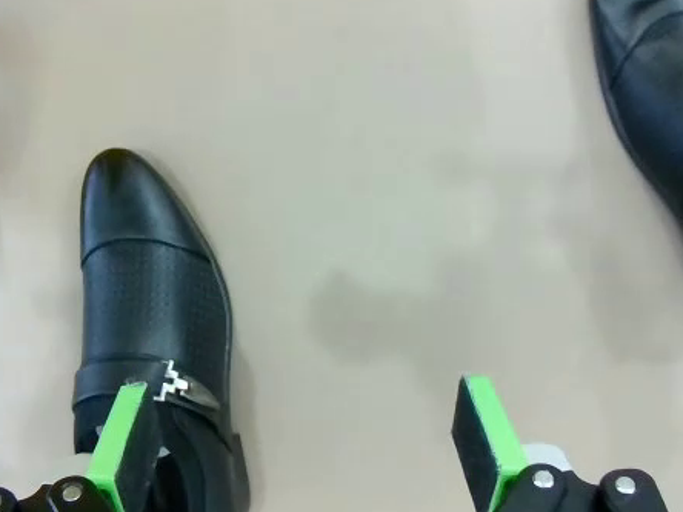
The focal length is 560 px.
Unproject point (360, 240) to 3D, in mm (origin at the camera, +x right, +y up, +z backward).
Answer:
(12, 9, -348)

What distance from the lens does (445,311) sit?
0.343 metres

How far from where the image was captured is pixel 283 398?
0.357m

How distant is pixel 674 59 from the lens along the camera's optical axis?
0.270 m

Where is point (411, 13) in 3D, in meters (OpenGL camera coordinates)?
(0.048, 0.157, -0.339)

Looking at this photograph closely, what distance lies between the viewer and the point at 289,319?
1.164 feet

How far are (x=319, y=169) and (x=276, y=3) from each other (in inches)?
4.70

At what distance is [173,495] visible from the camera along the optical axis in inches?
11.19

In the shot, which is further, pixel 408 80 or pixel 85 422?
pixel 408 80

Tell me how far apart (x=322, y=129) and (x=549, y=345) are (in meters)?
0.199

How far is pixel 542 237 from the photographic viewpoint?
334 mm

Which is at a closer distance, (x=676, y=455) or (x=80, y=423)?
(x=80, y=423)

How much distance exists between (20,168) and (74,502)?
37.1 cm

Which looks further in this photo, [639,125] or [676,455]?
[676,455]

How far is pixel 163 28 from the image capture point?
0.359 m

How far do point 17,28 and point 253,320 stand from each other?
1.009 ft

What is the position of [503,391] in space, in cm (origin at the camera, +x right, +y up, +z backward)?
(10.4, -8.6, -34.0)

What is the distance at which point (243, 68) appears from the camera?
353 mm

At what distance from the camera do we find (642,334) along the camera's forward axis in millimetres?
327

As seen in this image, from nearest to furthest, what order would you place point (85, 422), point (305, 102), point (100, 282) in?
1. point (85, 422)
2. point (100, 282)
3. point (305, 102)

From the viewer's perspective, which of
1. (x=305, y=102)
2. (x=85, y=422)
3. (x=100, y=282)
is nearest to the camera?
(x=85, y=422)

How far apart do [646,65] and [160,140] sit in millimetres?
317

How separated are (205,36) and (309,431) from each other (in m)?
0.277
